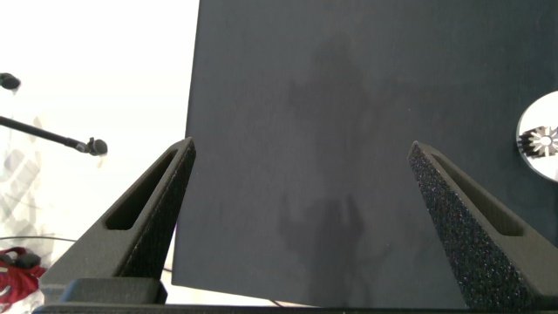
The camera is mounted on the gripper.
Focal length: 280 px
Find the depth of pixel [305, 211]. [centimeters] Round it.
46 centimeters.

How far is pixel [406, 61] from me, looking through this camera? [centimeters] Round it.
46 centimeters.

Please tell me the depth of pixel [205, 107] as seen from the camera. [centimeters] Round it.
51 centimeters.

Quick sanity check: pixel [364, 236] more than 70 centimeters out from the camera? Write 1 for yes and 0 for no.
0

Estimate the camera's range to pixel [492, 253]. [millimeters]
74 millimeters.

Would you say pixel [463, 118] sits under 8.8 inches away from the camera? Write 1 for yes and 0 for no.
0

